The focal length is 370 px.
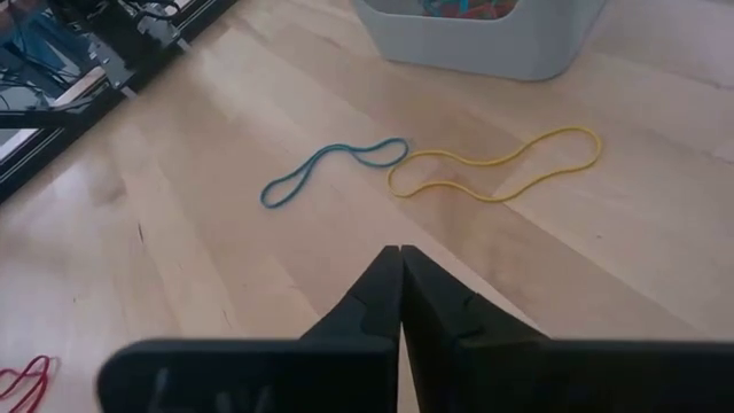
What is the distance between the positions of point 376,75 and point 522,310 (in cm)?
25.3

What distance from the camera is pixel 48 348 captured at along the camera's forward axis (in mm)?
342

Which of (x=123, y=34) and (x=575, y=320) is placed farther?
(x=123, y=34)

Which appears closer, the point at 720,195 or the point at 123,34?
the point at 720,195

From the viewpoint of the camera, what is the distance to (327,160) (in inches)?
12.89

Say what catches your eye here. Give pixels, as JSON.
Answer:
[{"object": "blue band", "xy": [335, 148]}, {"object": "yellow band", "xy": [494, 163]}]

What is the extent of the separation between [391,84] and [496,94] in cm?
9.9

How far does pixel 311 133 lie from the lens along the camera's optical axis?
0.35 m

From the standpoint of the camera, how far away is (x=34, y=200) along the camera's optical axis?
51.0 cm

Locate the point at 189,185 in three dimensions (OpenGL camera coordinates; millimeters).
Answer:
(-184, 21, -387)

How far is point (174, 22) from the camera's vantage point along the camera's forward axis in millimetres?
572

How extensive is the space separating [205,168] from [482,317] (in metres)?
0.38

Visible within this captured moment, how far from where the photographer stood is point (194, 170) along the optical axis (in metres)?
0.40

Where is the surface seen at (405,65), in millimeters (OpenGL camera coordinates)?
(37, 132, -352)

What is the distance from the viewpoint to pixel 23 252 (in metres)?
0.45

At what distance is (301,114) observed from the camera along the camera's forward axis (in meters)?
0.38

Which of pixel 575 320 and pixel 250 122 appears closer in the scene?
pixel 575 320

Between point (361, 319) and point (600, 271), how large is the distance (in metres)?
0.19
